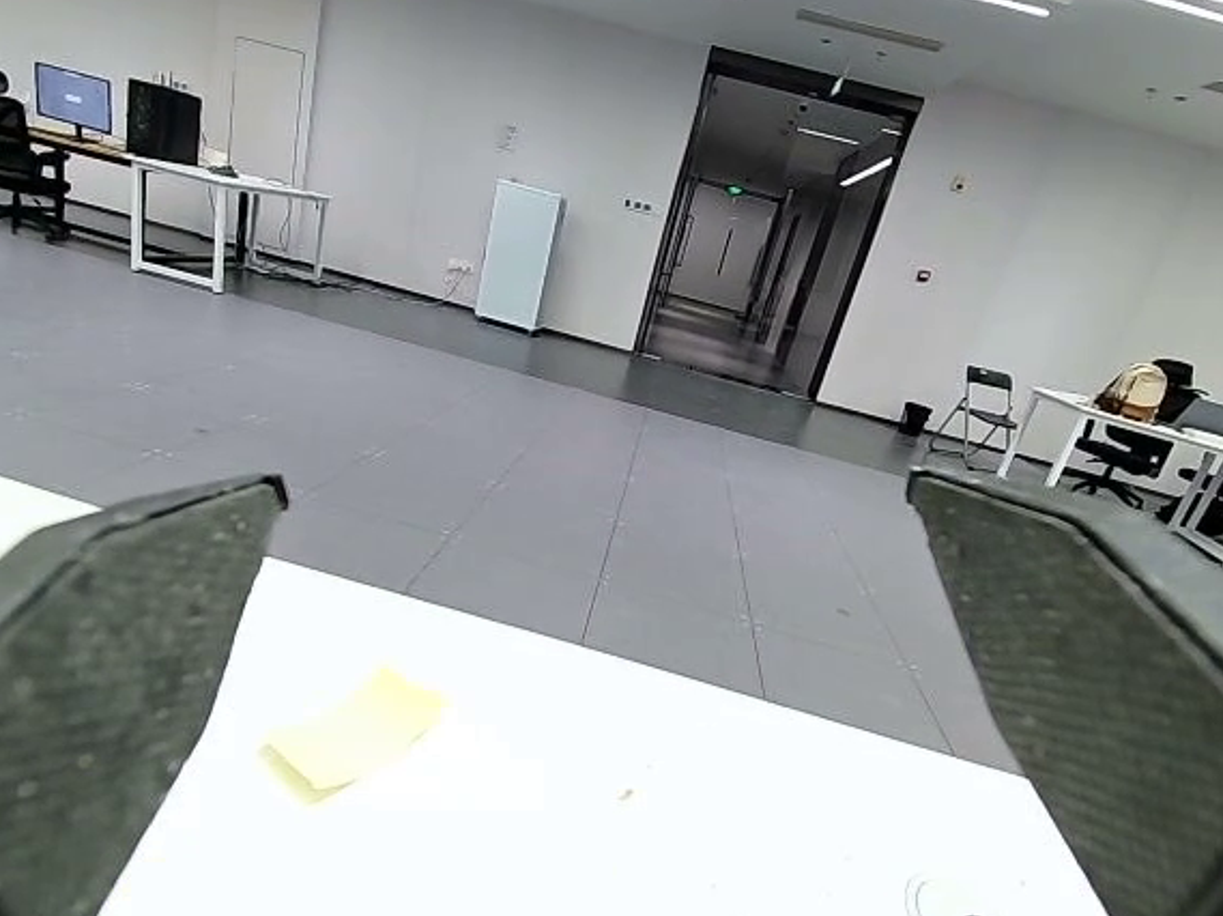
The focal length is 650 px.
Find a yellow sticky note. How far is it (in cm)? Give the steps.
Pixel: (368, 730)
Edge pixels: (295, 769), (428, 690)
Size in the image = √((428 − 295)² + (769 − 690)²) = 155 px
Physical size ≈ 8.5 cm
Distance from the camera = focal length × physical size / size in the image = 650 × 8.5 / 155 = 35.6 cm
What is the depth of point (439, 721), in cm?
39.2
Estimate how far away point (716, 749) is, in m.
0.430
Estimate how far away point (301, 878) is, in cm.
28.7
